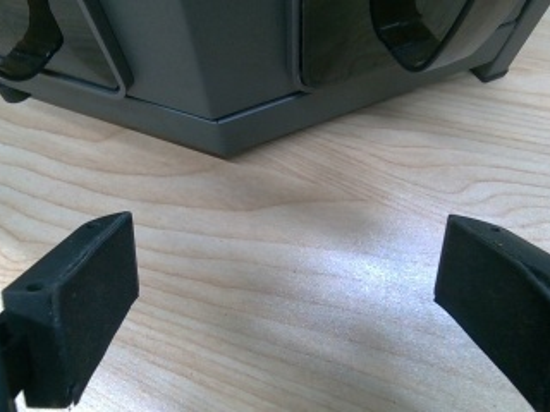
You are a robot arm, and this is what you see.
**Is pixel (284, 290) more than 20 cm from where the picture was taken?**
no

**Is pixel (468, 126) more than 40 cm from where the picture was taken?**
no

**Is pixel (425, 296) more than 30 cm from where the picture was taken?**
no

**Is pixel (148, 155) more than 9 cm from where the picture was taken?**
yes

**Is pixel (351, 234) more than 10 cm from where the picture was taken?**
yes

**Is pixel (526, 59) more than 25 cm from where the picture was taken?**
no

